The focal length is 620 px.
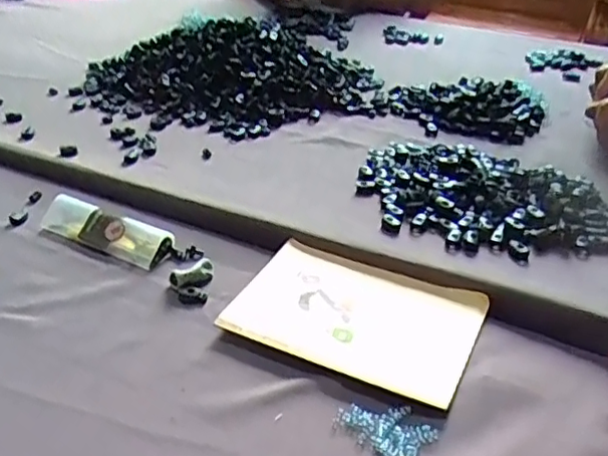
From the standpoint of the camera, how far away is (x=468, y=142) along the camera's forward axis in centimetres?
80.7

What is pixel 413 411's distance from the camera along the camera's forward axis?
0.47 m

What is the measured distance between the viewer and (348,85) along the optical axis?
971 millimetres

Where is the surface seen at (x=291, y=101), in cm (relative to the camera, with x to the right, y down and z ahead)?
(-1.9, -18.7, 92.0)

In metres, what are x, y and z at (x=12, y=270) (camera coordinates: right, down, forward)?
(-0.295, 0.043, 0.628)

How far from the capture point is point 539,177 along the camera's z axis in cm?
71.2

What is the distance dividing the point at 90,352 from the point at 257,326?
142 millimetres

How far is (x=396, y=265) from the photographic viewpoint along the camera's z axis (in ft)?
1.98

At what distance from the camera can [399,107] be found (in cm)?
93.3

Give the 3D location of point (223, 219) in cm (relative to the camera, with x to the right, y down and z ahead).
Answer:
(-9.0, -0.9, 68.7)

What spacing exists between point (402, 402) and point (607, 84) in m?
0.57

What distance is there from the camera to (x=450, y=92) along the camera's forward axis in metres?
0.91

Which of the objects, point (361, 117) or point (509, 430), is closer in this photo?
point (509, 430)

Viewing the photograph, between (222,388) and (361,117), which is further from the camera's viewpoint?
(361,117)

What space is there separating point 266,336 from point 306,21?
1.00 metres

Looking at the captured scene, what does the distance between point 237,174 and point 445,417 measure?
1.362 ft

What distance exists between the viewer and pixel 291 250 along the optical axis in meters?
0.63

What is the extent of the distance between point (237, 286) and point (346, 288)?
0.11 meters

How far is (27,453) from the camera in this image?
1.457ft

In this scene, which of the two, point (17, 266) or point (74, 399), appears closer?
point (74, 399)

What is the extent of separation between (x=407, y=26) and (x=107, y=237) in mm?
941

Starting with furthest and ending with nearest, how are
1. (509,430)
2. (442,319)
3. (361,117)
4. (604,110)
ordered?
(361,117) > (604,110) > (442,319) > (509,430)

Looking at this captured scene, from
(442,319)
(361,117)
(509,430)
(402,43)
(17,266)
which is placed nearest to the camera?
(509,430)
